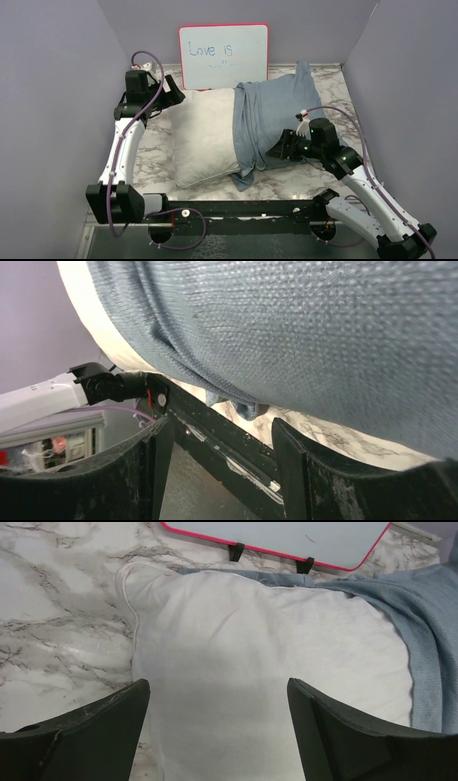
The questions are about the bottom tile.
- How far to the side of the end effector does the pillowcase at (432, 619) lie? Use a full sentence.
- The off-center distance of the pillowcase at (432, 619) from the gripper centerline is 23.9 centimetres to the right.
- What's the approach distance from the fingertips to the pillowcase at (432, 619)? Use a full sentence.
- To be level with the pillowcase at (432, 619), the gripper must still advance 11.7 centimetres.
